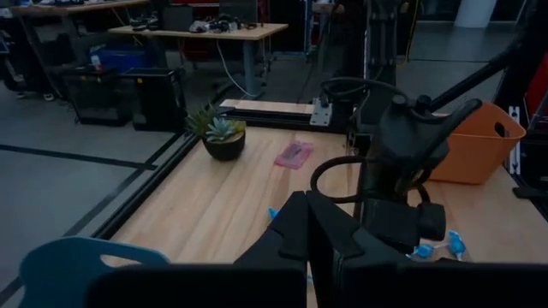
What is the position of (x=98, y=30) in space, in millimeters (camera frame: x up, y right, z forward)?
(1443, -2033, 3137)

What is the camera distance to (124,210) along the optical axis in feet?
1.637

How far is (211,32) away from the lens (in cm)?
248.2

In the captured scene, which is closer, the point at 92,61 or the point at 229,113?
the point at 229,113

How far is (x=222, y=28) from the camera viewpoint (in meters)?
2.548

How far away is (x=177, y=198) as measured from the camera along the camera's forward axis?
0.547 metres

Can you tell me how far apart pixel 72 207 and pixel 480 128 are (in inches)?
81.61

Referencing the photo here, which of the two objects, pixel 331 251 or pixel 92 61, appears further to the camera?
pixel 92 61

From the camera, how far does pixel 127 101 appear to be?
2.528m

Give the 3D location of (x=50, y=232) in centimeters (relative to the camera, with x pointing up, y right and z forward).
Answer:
(-42.6, -126.4, 153.6)

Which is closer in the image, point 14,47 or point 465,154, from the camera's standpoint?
point 465,154

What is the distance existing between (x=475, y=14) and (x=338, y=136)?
225.41 inches

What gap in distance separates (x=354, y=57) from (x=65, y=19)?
10.684 ft

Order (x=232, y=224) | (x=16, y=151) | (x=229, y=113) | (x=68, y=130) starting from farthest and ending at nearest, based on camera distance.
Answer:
(x=68, y=130) > (x=16, y=151) > (x=229, y=113) > (x=232, y=224)

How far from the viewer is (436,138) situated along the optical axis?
24.2 cm

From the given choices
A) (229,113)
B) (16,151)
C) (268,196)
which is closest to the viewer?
(268,196)

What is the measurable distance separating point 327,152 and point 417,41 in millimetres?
5034

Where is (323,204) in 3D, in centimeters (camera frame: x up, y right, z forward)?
(-1.6, 1.6, 9.1)

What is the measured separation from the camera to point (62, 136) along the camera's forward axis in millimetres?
2470

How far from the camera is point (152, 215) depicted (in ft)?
1.674

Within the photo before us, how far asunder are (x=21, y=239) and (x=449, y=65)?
15.661ft

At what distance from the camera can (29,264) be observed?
0.300 meters

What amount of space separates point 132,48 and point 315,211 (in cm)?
347.8
